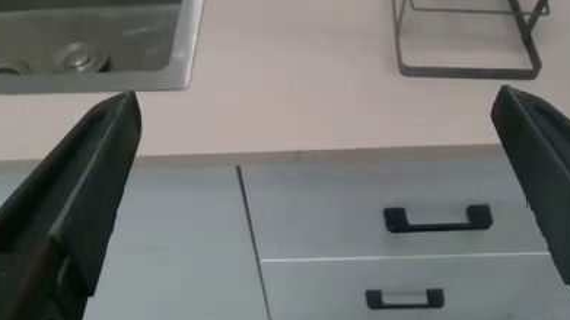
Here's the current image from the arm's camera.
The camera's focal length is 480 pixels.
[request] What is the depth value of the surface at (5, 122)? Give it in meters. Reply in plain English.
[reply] The surface at (5, 122) appears at a camera distance of 0.369 m.
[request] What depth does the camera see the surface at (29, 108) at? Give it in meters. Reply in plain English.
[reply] From where the picture was taken, the surface at (29, 108) is about 0.376 m away.
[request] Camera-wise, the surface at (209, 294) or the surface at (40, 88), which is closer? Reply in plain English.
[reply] When the surface at (209, 294) and the surface at (40, 88) are compared by distance to the camera, the closer is the surface at (40, 88).
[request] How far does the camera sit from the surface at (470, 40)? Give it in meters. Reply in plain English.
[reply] From where the picture was taken, the surface at (470, 40) is about 0.413 m away.
